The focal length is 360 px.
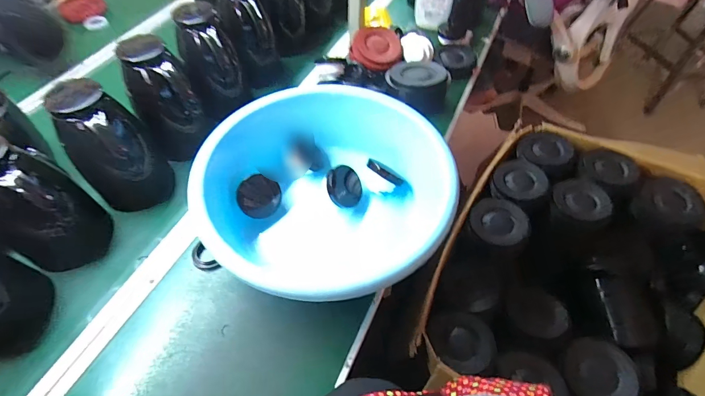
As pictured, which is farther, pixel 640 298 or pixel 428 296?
pixel 640 298

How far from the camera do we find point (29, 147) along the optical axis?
22.83 inches

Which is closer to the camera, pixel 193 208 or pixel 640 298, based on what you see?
pixel 193 208

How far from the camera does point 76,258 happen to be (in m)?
0.571

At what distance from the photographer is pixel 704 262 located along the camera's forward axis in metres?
0.731

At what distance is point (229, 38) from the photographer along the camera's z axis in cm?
71.9

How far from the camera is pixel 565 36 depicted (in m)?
1.224

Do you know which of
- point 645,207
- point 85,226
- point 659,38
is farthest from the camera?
point 659,38

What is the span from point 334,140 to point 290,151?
86 millimetres

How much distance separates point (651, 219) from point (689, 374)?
302 millimetres

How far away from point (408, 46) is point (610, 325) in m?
0.747

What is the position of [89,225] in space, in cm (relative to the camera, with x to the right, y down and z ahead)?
(-43.3, 4.5, 58.7)

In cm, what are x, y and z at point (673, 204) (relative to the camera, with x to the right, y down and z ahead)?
(67.3, 1.4, 74.8)

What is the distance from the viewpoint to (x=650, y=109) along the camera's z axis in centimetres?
203.5

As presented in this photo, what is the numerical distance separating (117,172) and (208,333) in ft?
1.050

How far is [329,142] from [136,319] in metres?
0.426

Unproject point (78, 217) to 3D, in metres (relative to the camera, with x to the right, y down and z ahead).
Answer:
(-0.434, 0.031, 0.567)

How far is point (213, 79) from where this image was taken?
2.298ft

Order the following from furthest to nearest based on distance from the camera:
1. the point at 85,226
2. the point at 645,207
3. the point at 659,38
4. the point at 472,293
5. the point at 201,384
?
1. the point at 659,38
2. the point at 645,207
3. the point at 472,293
4. the point at 85,226
5. the point at 201,384

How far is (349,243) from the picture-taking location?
2.009 feet

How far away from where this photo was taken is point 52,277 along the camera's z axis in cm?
55.8

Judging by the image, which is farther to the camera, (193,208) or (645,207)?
(645,207)

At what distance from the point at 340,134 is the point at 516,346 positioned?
0.497 metres
